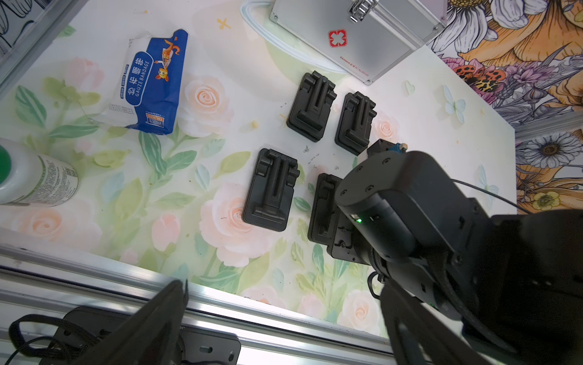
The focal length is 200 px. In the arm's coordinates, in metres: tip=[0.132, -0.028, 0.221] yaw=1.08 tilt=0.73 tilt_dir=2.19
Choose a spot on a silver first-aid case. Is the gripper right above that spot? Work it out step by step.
Silver first-aid case: pixel (365, 33)
Where the gripper would land: (230, 239)
Offset right in the picture ≈ 0.212 m
Offset up in the picture ≈ 0.327 m
Picture right, in the arm's axes = (cos(yaw), sin(yaw)) = (cos(1.08), sin(1.08)) = (0.471, 0.882)
Picture up, in the arm's axes = (-sin(yaw), cos(yaw)) = (-0.882, 0.471)
Move = offset right × picture right + offset up × picture up = 0.212 × (0.471, 0.882) + 0.327 × (-0.882, 0.471) = (-0.189, 0.341) m
Target = tip + move = (0.132, -0.028) + (-0.189, 0.341) = (-0.057, 0.313) m
Length of the move = √((-0.189)² + 0.341²) = 0.390 m
Lined up (within 0.02 m)? 0.390 ≥ 0.02, so no
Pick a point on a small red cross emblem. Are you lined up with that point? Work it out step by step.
Small red cross emblem: pixel (337, 36)
Where the gripper would land: (230, 239)
Offset right in the picture ≈ 0.176 m
Offset up in the picture ≈ 0.338 m
Picture right, in the arm's axes = (cos(yaw), sin(yaw)) = (cos(1.08), sin(1.08)) = (0.471, 0.882)
Picture up, in the arm's axes = (-sin(yaw), cos(yaw)) = (-0.882, 0.471)
Move = offset right × picture right + offset up × picture up = 0.176 × (0.471, 0.882) + 0.338 × (-0.882, 0.471) = (-0.215, 0.314) m
Target = tip + move = (0.132, -0.028) + (-0.215, 0.314) = (-0.083, 0.286) m
Length of the move = √((-0.215)² + 0.314²) = 0.381 m
Lined up (within 0.02 m)? 0.381 ≥ 0.02, so no
